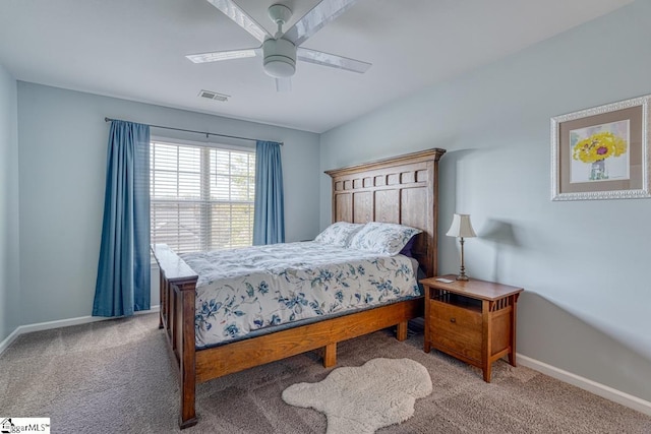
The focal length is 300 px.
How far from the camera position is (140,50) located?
2.45 m

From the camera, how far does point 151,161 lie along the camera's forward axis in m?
3.72

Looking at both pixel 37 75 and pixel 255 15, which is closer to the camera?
pixel 255 15

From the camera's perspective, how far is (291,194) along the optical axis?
4.77 metres

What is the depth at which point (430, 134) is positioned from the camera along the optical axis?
3205 millimetres

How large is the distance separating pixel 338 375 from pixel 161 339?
182 centimetres

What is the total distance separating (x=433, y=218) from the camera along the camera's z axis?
119 inches

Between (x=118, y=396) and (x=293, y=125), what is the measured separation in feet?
12.5

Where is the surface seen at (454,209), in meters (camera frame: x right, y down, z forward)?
(1.27, -0.07, 2.97)

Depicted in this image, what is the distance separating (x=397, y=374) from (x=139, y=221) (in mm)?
3219

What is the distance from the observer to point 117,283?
341 cm

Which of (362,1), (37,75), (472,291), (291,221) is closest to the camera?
(362,1)

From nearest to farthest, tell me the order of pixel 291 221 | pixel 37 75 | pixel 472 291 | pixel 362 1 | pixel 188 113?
1. pixel 362 1
2. pixel 472 291
3. pixel 37 75
4. pixel 188 113
5. pixel 291 221

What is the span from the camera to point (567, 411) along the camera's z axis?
186 centimetres

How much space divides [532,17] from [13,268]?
494 cm

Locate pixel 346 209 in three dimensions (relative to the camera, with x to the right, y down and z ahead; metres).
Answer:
(0.29, -0.10, 4.25)

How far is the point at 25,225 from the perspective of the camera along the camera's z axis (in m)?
3.09

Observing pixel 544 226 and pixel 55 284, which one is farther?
pixel 55 284

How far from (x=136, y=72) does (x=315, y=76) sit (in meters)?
1.69

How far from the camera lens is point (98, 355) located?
2609mm

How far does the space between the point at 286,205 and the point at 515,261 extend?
316 centimetres

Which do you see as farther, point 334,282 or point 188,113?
point 188,113

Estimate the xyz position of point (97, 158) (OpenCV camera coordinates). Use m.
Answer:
(-2.59, -0.67, 3.42)
